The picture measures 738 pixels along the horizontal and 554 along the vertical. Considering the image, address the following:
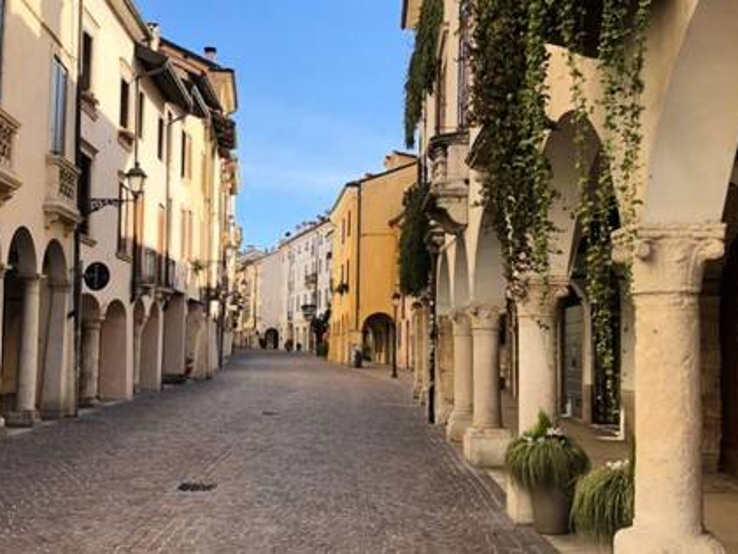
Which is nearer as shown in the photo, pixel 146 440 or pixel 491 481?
pixel 491 481

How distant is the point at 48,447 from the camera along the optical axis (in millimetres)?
14685

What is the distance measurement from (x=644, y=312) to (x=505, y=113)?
88.0 inches

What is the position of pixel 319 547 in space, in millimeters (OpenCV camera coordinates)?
(-405, 2233, 8132)

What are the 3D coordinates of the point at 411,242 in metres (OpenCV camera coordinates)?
(0.94, -0.77, 22.24)

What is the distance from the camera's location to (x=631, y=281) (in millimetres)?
5742

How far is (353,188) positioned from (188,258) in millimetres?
21728

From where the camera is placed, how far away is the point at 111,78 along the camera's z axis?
23423mm

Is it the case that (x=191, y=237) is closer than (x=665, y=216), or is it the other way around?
(x=665, y=216)

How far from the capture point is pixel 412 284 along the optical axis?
23494 millimetres

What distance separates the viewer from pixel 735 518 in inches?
373

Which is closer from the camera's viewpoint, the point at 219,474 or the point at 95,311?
the point at 219,474

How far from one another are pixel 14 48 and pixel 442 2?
7062 millimetres

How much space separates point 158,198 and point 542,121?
2504cm

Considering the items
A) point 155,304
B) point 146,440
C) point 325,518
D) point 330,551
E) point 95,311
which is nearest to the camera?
point 330,551

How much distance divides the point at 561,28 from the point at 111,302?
20.3 meters

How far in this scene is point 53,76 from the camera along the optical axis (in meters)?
18.3

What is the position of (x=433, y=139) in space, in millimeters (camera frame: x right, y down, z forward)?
(964, -2049, 14738)

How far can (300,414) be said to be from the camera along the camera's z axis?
2157 centimetres

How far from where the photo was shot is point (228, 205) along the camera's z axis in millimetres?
61176

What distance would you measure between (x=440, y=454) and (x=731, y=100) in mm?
10263

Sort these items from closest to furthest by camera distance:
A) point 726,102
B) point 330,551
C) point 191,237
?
1. point 726,102
2. point 330,551
3. point 191,237

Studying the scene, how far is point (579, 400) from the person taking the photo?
67.2 ft
